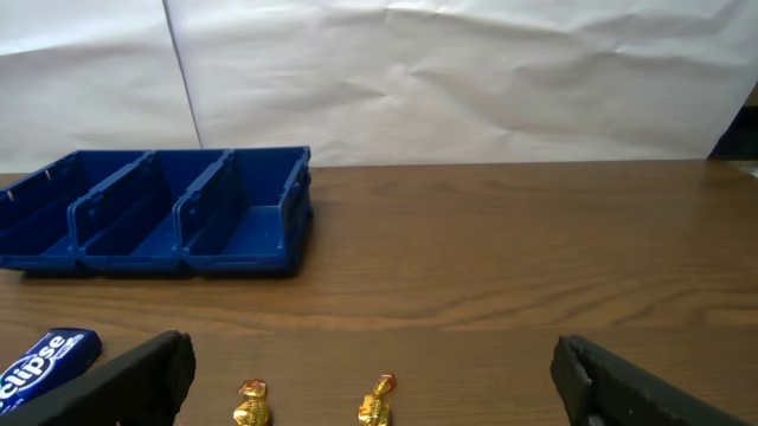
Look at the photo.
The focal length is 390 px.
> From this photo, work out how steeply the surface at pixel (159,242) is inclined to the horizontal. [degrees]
2
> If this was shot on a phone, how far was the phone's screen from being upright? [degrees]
30
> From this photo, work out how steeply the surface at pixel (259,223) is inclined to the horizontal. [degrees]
1
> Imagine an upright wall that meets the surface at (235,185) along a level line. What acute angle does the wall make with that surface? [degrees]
1
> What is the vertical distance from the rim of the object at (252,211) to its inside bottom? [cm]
8
